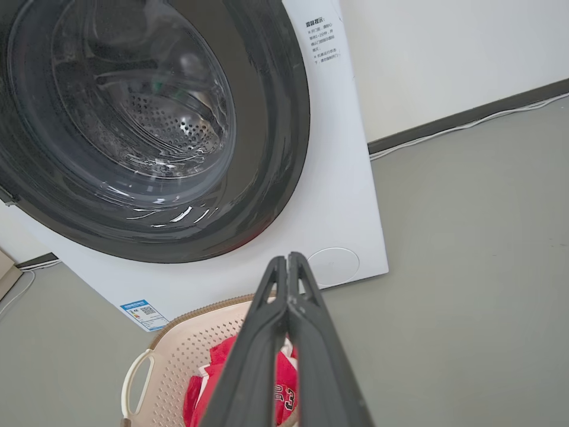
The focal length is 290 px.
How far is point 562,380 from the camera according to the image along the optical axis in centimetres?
36.6

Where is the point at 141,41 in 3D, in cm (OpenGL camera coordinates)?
(-17.5, 21.1, -34.8)

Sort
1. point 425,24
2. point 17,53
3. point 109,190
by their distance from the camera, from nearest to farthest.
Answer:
1. point 17,53
2. point 109,190
3. point 425,24

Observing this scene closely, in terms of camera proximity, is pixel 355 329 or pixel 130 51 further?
pixel 355 329

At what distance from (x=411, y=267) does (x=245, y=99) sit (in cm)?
45.6

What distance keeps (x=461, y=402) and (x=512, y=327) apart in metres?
0.143

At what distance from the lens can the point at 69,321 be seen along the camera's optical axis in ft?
2.957

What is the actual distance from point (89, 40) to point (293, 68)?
0.856 ft

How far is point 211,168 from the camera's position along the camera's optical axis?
43.1cm

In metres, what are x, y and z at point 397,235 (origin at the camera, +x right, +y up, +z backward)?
(0.254, -0.049, -0.654)

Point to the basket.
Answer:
(171, 349)

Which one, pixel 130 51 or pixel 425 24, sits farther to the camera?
pixel 425 24

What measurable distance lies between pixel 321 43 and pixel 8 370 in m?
1.236

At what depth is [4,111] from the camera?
0.375 m

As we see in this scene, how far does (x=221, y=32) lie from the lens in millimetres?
298

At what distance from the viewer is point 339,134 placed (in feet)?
1.331

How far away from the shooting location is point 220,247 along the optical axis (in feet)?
1.587

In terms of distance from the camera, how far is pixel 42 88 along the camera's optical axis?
0.384 meters
